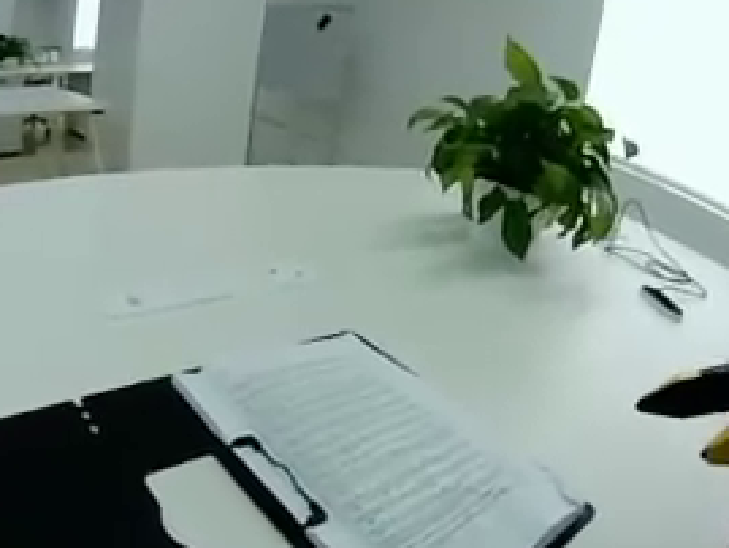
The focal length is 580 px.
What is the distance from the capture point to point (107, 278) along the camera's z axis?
2.084ft

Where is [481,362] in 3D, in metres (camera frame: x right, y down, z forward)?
(0.132, 0.095, 0.628)

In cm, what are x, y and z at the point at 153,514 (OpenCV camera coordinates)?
(-13.5, 15.3, 32.5)

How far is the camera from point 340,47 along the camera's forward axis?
3.26 metres

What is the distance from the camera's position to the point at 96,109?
223.5 cm

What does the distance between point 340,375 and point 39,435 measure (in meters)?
0.27

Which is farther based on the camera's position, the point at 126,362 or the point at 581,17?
the point at 581,17

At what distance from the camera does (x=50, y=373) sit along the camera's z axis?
0.44 meters

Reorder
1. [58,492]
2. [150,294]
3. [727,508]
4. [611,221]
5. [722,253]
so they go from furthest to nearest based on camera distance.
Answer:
[722,253], [611,221], [150,294], [727,508], [58,492]

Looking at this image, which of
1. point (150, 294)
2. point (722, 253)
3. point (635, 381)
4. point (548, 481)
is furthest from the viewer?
point (722, 253)

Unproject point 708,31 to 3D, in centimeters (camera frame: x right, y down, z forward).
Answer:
(153.8, -112.8, 202.9)

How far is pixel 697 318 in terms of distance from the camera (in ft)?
3.42

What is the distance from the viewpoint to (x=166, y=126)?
2.83m

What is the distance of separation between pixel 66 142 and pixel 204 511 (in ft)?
16.97

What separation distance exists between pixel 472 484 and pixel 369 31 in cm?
320.9

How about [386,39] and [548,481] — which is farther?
[386,39]

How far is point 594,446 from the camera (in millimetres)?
516

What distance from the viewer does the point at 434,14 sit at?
288.5 cm

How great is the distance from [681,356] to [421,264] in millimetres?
451

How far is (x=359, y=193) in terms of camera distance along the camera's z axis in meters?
1.26

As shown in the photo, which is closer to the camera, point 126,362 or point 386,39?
point 126,362

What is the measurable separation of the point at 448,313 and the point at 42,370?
1.617 ft

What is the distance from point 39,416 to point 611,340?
74.5 centimetres
